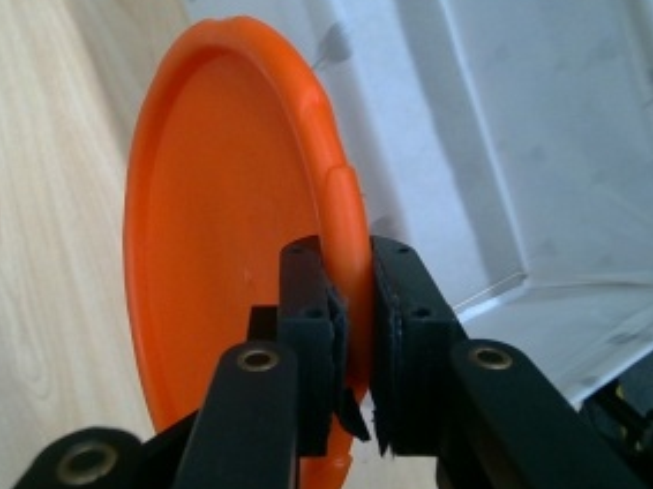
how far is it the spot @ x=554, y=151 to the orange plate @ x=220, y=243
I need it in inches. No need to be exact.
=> 15 inches
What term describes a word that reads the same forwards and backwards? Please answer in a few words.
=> A palindrome
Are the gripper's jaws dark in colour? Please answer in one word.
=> Yes
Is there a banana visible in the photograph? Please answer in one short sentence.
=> No, there is no banana visible.
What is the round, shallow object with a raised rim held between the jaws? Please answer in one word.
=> Plate
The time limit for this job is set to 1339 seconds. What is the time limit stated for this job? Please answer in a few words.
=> 1339 seconds
